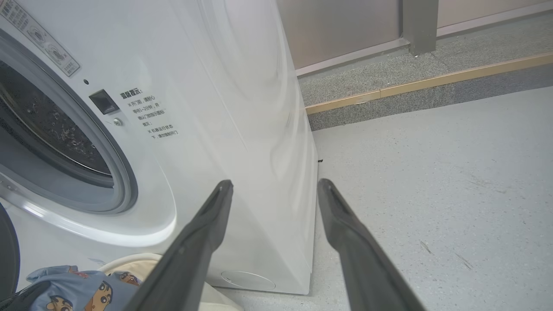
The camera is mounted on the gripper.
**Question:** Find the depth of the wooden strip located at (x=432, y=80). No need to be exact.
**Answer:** 724 mm

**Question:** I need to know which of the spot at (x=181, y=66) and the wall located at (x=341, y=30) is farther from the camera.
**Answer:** the wall located at (x=341, y=30)

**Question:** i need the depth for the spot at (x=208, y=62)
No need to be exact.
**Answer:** 201 mm

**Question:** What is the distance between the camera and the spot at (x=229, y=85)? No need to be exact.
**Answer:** 234 mm

